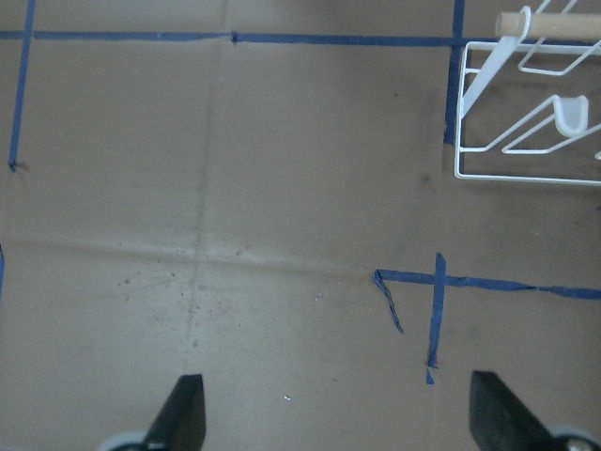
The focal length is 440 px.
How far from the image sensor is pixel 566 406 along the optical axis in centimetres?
41.0

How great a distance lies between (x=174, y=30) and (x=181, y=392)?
0.458 metres

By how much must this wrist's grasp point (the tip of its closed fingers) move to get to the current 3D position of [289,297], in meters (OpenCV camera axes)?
(-0.025, 0.017, 0.293)

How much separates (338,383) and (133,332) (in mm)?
227

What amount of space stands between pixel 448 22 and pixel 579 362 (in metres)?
0.356

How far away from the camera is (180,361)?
466 mm

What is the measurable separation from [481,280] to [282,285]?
0.198 m

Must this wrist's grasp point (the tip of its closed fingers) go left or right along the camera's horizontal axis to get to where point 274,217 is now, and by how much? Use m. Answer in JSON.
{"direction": "left", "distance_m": 0.041}

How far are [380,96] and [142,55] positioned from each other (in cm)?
27.0

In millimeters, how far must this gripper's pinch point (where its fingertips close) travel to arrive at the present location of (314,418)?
315

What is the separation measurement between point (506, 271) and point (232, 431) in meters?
0.322

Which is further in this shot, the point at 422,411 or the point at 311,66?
the point at 311,66

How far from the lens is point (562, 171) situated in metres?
0.421

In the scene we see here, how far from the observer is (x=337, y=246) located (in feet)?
1.472

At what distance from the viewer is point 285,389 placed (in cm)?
44.9

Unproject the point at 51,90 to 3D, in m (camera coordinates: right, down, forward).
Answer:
(-0.292, -0.157, 0.506)

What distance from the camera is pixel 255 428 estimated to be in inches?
17.76

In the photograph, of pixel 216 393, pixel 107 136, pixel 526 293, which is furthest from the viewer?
pixel 107 136

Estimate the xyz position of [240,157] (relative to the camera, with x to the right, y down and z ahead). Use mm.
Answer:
(-66, -73, 468)

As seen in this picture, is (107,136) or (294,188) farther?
(107,136)

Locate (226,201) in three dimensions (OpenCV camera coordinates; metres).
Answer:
(-0.081, -0.026, 0.468)

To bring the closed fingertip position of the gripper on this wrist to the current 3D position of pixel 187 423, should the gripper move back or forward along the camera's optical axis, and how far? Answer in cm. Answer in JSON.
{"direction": "back", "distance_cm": 3.5}

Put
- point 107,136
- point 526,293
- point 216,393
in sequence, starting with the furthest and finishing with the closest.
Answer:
point 107,136 > point 216,393 > point 526,293

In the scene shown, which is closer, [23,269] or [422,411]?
[422,411]

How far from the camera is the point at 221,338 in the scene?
461 mm

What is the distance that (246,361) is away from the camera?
456 millimetres

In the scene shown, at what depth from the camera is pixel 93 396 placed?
1.571 feet
